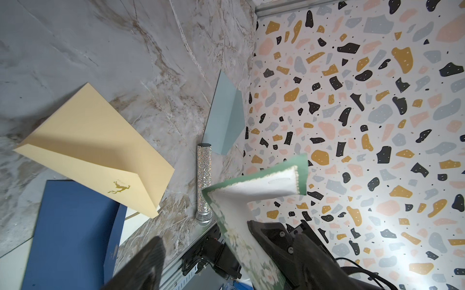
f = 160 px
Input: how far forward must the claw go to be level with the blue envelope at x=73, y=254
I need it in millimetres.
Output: 90 mm.
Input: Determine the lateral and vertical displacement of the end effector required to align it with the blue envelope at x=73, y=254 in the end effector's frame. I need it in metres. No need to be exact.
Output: Left: 0.23 m and down: 0.15 m.
